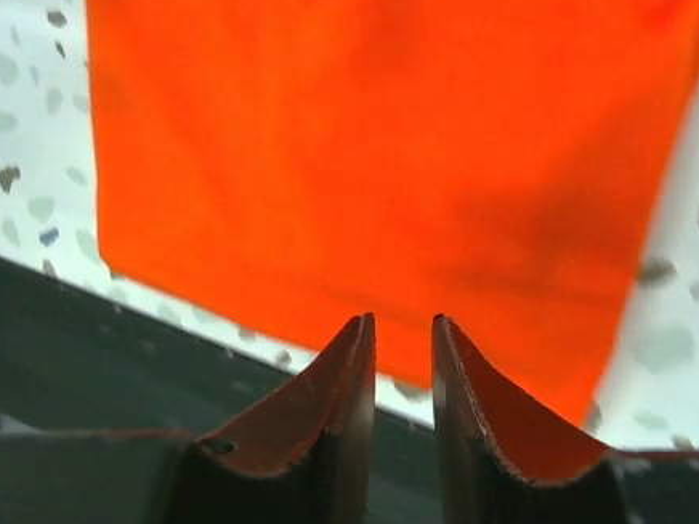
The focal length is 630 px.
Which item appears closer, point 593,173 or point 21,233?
point 593,173

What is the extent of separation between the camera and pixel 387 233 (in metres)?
0.214

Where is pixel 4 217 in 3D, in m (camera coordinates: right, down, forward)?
(-0.175, -0.023, 0.335)

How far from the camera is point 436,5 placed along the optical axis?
0.176m

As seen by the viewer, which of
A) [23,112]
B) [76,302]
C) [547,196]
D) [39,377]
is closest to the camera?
[547,196]

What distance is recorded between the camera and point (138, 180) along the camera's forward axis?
26.0cm

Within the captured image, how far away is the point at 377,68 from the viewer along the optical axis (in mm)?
192

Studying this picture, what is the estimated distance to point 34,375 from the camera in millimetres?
371

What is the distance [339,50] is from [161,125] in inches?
3.36

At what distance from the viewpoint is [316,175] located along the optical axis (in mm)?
218

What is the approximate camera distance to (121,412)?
1.134 ft

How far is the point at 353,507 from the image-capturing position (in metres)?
0.082

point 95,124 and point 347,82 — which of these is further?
point 95,124

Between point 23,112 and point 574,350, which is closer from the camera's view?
point 574,350

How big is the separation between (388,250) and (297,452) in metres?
0.148

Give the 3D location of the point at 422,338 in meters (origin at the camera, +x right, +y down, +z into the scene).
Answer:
(0.027, 0.028, 0.227)

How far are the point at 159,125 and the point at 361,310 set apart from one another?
0.341ft

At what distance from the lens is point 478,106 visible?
18.2 centimetres

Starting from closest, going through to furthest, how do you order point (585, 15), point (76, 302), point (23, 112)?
point (585, 15) < point (23, 112) < point (76, 302)

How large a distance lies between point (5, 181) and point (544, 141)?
26.8cm

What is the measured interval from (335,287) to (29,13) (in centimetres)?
17.6

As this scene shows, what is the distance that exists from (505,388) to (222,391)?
228 millimetres

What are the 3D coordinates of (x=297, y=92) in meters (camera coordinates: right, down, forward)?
(-0.017, -0.056, 0.210)
